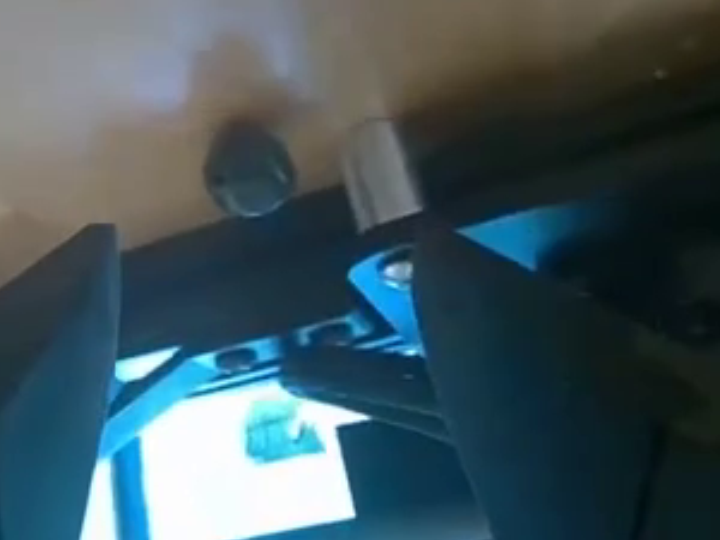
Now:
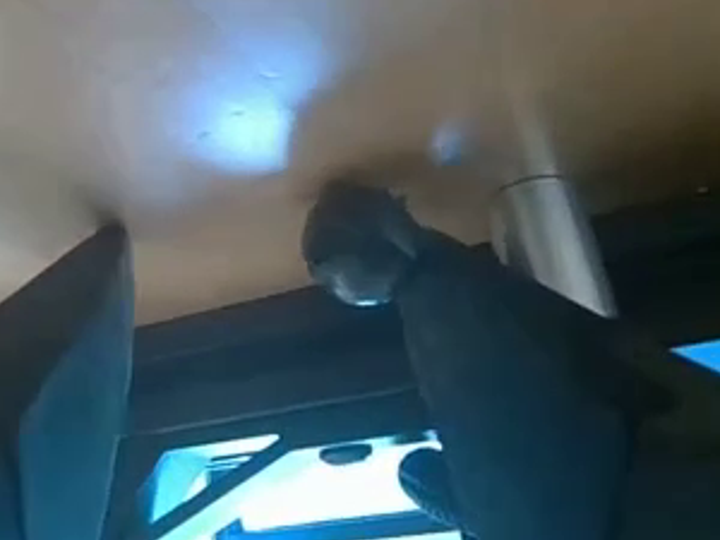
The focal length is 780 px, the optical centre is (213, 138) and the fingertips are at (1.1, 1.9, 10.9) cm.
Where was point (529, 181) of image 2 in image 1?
[368, 122]
